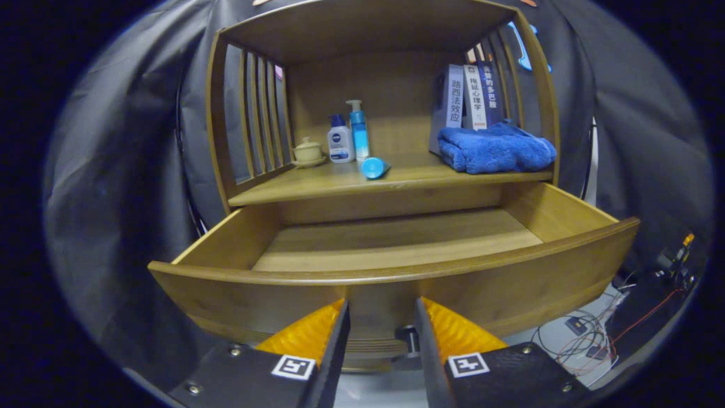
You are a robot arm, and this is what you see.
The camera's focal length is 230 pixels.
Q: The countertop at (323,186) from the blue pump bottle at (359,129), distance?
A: 29.4 cm.
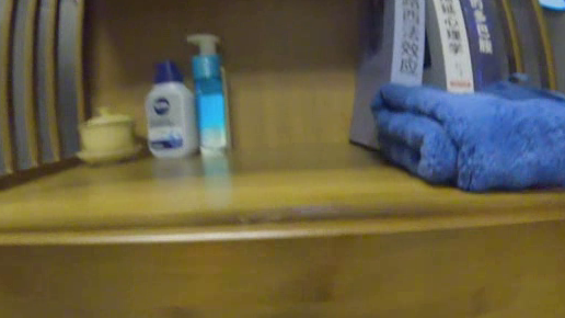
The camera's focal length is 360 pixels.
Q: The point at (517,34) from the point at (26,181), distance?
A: 55.2 cm.
